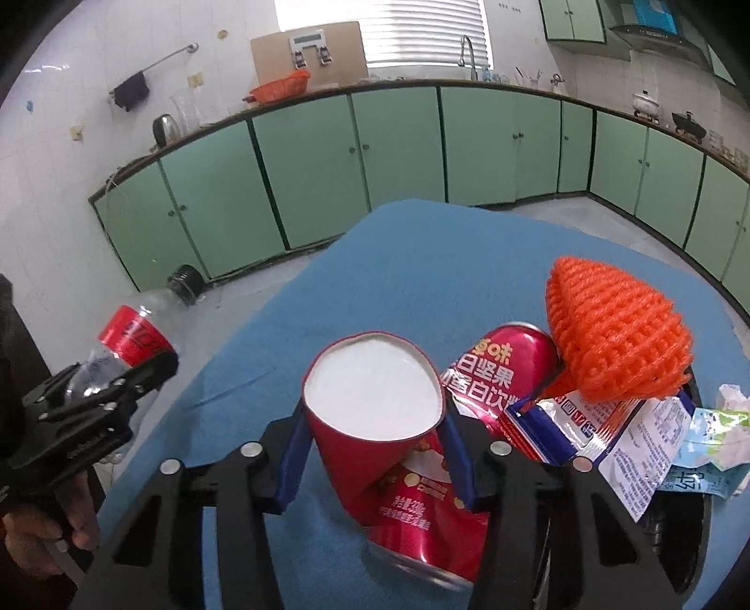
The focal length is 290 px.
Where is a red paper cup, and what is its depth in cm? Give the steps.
Pixel: (373, 397)
Edge pixels: (303, 378), (410, 449)
Span in the image = sqrt((410 - 303)^2 + (449 - 378)^2) = 128 px
True span ≈ 4.6 cm
Distance = focal length * true span / span in the image = 290 * 4.6 / 128 = 10.4 cm
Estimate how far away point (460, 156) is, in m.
1.299
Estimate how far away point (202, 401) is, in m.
0.210
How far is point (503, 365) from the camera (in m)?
0.146
